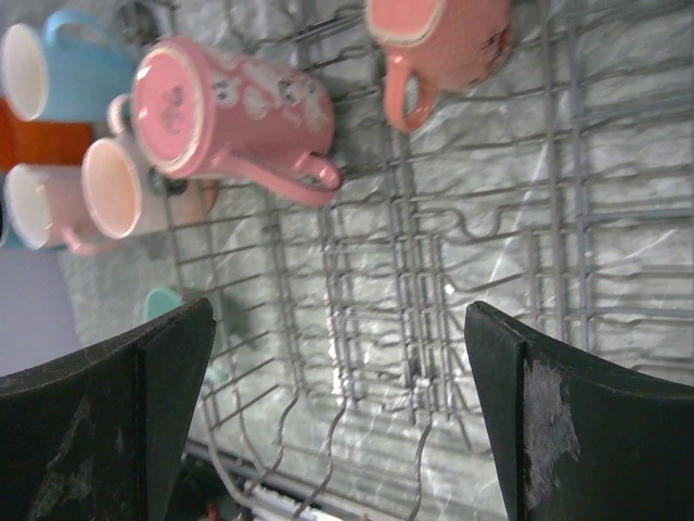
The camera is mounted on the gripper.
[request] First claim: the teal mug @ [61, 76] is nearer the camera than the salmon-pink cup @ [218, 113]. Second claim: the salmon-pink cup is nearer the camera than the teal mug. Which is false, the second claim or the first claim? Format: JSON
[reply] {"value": "the first claim"}
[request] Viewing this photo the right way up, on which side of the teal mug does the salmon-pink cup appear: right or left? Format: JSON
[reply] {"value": "right"}
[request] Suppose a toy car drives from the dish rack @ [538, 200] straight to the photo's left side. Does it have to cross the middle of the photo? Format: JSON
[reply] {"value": "yes"}
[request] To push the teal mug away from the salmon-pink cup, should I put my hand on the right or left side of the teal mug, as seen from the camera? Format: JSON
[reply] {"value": "right"}
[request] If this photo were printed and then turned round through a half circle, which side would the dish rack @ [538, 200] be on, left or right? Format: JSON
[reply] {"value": "left"}
